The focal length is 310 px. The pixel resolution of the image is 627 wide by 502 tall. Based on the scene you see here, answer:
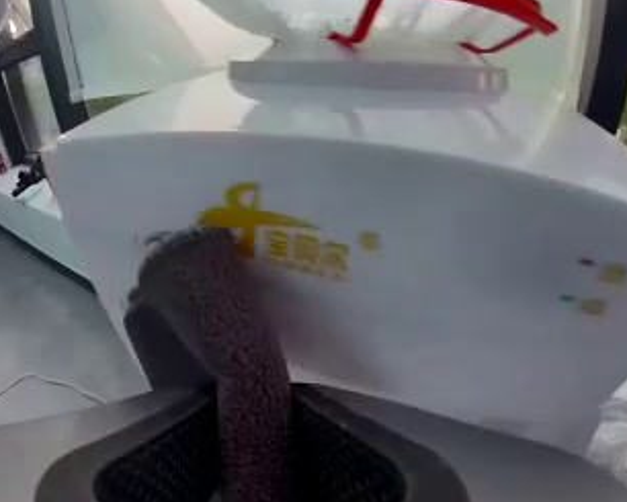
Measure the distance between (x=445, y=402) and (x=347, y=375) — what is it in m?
0.050

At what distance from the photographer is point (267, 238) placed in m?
0.107

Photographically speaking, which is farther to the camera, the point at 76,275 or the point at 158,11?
the point at 76,275

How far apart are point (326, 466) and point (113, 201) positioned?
0.138 metres

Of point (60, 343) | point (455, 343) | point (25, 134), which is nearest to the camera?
point (455, 343)

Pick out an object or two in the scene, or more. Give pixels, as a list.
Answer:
- white water dispenser (419,271)

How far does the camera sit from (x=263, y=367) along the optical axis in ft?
0.313

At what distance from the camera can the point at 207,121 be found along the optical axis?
9.8cm

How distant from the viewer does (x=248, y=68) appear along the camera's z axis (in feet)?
0.522

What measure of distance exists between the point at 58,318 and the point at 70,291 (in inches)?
6.23

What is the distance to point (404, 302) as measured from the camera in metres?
0.106

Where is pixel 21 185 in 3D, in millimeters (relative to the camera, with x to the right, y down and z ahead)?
(-1354, -303, 1049)

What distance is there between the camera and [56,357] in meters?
0.852

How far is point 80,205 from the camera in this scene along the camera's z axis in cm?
13.9

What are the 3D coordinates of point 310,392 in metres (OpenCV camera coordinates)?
(0.000, 0.046, 0.097)

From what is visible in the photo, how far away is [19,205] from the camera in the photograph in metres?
1.039

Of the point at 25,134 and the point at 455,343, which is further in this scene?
the point at 25,134

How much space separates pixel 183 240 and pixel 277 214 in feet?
0.112
